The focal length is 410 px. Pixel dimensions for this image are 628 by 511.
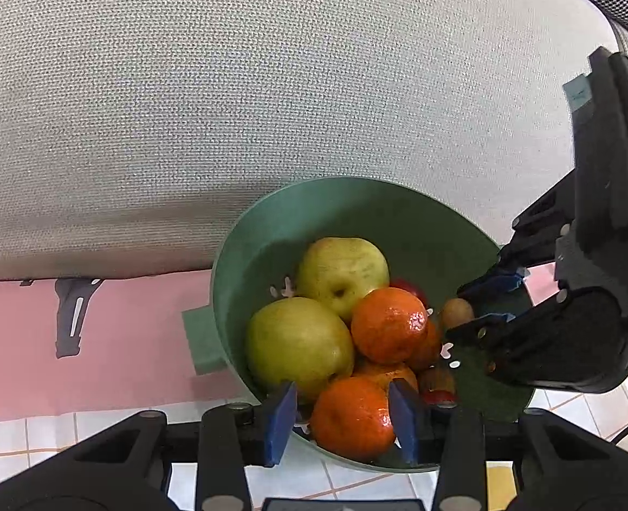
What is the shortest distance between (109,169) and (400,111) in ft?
0.694

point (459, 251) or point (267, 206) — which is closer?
point (267, 206)

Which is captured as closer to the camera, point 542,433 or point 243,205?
point 542,433

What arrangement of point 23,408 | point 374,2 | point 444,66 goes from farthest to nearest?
1. point 444,66
2. point 374,2
3. point 23,408

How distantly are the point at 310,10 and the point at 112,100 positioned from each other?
5.38 inches

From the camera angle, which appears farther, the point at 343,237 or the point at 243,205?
the point at 243,205

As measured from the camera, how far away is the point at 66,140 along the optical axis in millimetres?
223

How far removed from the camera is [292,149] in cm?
28.0

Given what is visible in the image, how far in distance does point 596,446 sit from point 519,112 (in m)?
0.331

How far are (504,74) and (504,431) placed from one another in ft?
1.017

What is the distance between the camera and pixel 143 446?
0.077 metres

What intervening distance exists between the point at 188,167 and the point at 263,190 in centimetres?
5.8

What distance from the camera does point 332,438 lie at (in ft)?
0.608

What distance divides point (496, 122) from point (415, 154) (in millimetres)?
86

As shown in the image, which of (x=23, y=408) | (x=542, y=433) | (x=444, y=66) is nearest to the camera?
(x=542, y=433)

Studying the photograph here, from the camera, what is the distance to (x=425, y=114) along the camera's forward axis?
294 millimetres

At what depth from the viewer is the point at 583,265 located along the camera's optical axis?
16.0 cm

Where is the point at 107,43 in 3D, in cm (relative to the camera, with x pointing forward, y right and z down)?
(20.1, -12.8, -13.2)

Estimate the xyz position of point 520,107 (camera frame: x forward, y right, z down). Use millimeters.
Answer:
(316, 182, -138)

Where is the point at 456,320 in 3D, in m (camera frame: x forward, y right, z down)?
(0.259, 0.096, 0.043)

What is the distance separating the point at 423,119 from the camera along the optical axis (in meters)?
0.296

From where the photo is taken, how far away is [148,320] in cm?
25.5

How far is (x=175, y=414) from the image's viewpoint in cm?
22.0
